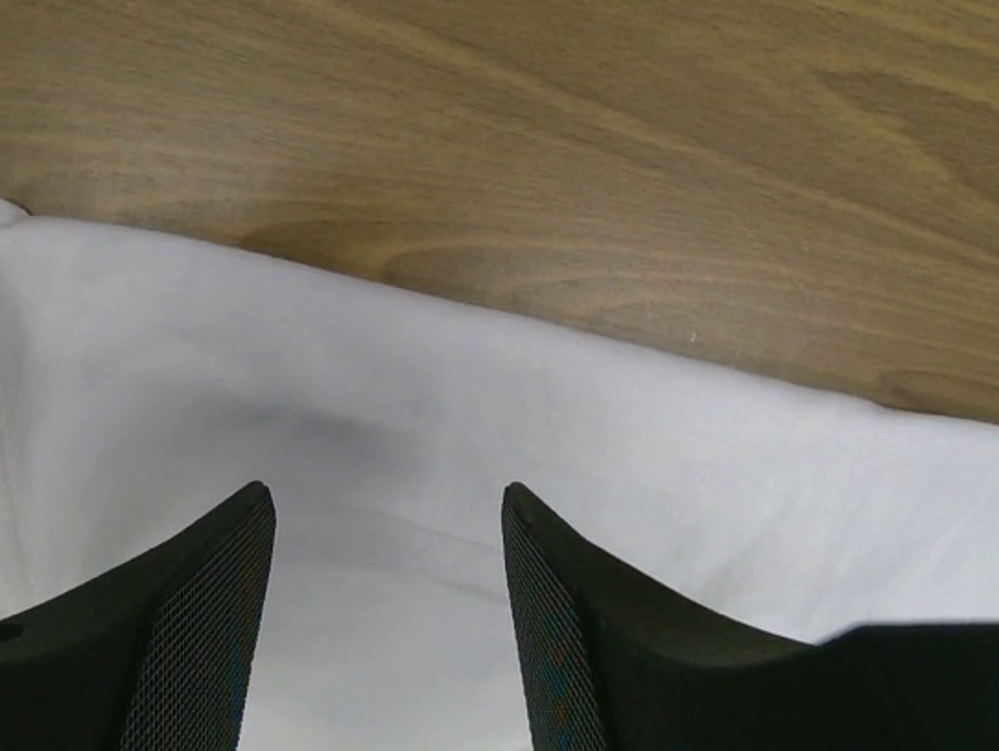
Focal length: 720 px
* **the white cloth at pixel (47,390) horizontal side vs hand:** left
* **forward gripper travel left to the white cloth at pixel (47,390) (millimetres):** 33
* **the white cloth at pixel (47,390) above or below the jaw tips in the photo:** above
